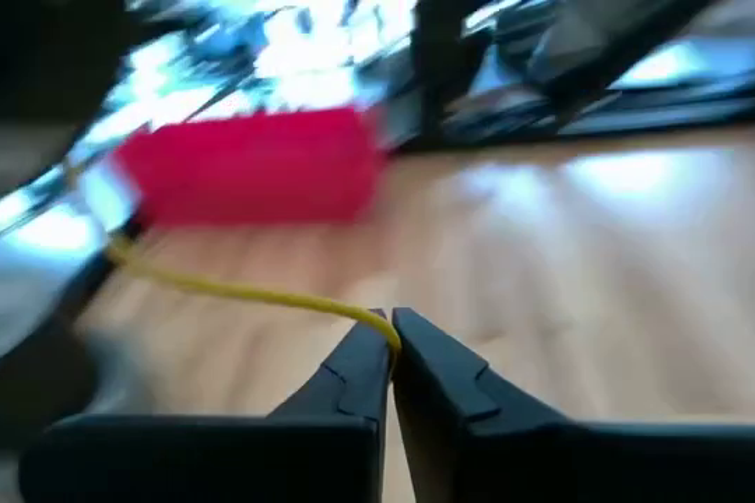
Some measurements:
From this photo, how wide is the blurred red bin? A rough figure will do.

129 mm

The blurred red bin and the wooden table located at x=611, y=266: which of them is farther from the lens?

The blurred red bin

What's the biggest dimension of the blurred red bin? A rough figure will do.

290 mm

